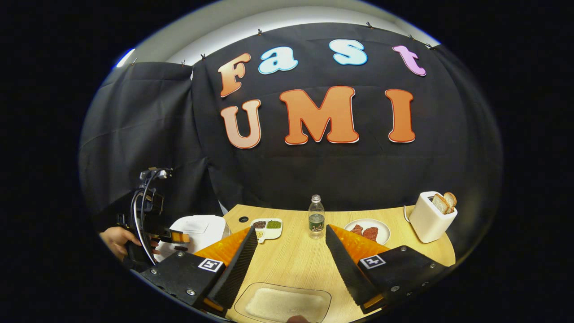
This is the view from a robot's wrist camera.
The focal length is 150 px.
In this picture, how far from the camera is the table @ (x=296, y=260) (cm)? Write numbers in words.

Forty-one centimetres

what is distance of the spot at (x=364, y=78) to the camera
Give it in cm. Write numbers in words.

Fifty-one centimetres

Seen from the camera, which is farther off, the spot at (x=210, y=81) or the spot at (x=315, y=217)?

The spot at (x=210, y=81)

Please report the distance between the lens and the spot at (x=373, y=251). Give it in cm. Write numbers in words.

Eight centimetres

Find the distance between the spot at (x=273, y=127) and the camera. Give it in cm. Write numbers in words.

Seventy-three centimetres

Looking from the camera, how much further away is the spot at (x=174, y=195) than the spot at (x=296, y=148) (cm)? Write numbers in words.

Sixteen centimetres

